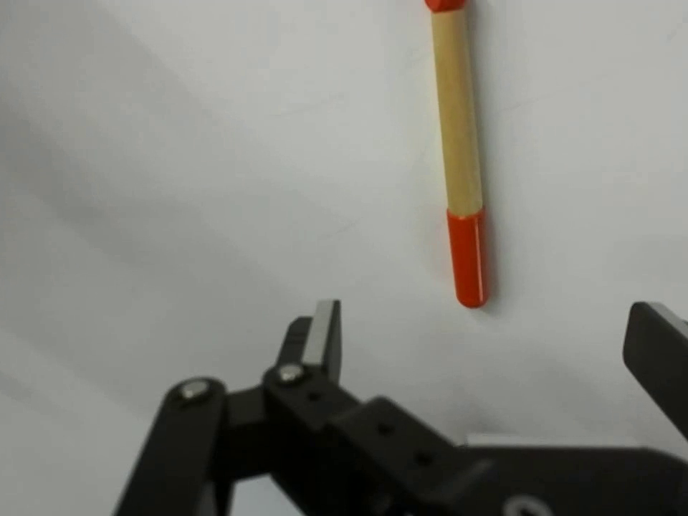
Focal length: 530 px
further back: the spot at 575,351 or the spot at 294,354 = the spot at 575,351
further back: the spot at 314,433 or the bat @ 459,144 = the bat @ 459,144
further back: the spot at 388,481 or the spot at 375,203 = the spot at 375,203
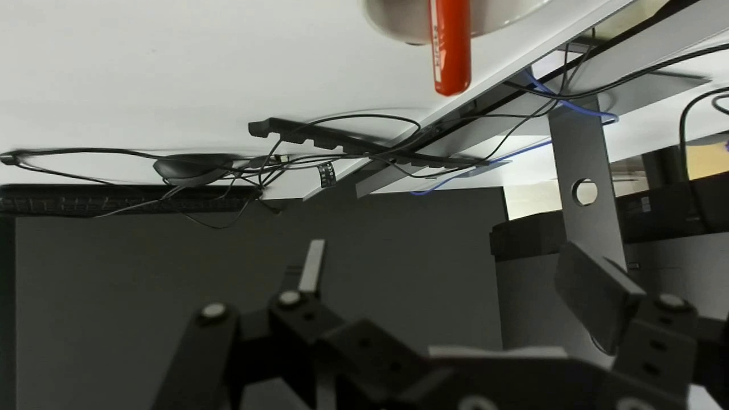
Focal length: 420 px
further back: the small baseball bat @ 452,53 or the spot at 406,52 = the spot at 406,52
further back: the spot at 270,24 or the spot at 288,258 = the spot at 288,258
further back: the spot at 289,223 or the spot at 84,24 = the spot at 289,223
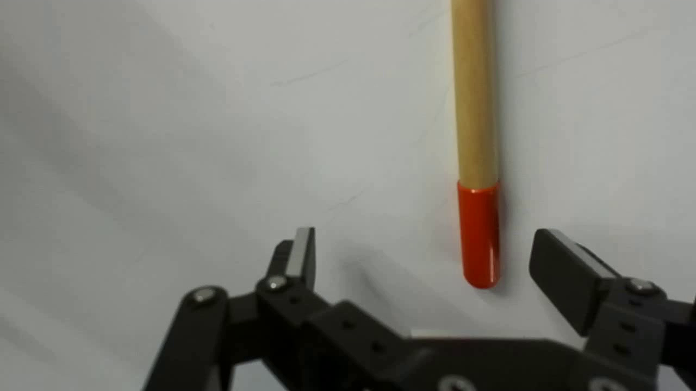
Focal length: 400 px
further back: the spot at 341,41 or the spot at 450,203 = the spot at 450,203
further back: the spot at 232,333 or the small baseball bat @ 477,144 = the small baseball bat @ 477,144
